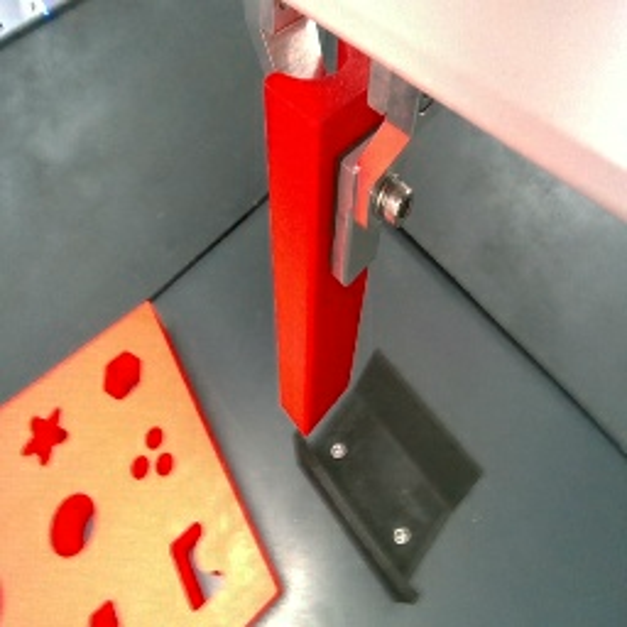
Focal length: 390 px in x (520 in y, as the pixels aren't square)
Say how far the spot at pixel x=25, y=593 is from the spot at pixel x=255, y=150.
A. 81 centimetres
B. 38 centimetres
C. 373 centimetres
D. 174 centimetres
B
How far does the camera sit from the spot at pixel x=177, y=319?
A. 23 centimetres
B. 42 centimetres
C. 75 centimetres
B
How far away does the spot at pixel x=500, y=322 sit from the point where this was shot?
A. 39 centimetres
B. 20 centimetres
A
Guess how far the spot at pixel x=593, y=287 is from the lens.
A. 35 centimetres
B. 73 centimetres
A
